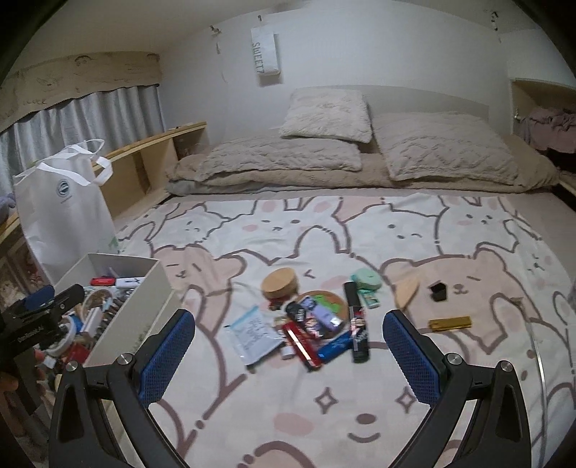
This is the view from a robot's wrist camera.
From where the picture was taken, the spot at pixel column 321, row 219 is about 22.9 inches away.
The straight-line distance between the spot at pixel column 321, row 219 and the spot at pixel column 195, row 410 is 20.1 inches.
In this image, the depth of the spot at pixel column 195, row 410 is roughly 8.5 inches.
